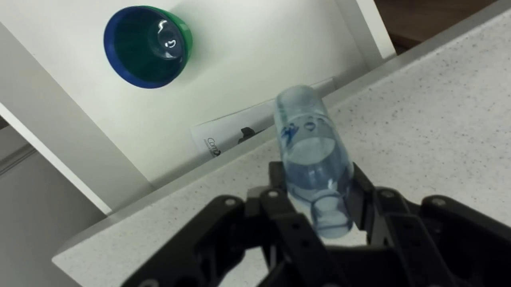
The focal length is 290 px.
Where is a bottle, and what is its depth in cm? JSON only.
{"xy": [309, 140], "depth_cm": 15.7}
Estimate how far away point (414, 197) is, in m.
0.269
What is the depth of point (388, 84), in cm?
22.5
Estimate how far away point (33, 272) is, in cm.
40.1
